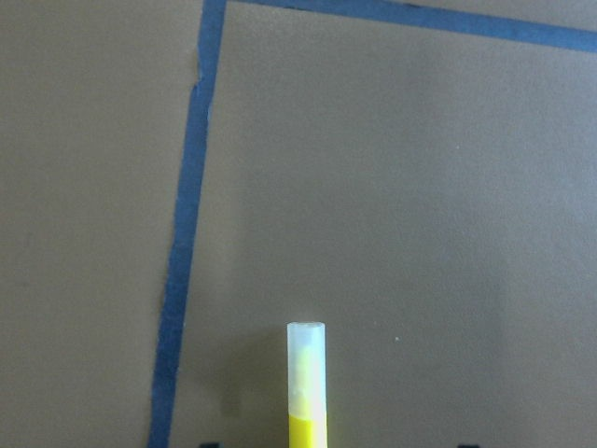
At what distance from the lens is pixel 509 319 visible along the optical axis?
0.193m

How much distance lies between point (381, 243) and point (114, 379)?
127 mm

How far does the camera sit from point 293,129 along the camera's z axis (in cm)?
19.2

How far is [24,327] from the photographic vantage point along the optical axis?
179mm

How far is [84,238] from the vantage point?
18.3cm

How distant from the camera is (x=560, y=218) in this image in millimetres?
197

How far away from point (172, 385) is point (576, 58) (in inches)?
9.30

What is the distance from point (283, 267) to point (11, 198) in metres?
0.119

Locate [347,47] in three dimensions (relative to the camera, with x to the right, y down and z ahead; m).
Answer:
(0.022, -0.080, 0.196)

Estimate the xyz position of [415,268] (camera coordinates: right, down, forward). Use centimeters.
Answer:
(5.1, 2.0, 19.2)

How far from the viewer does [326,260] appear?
0.189m

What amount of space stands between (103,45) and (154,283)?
107 millimetres

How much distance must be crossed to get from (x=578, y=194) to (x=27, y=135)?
24.7 cm

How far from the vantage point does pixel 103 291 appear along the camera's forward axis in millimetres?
182

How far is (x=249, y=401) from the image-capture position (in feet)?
0.601

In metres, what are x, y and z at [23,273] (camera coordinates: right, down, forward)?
(-0.116, 0.022, 0.181)

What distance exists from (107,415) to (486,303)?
17.0cm

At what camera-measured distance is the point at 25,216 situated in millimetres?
182
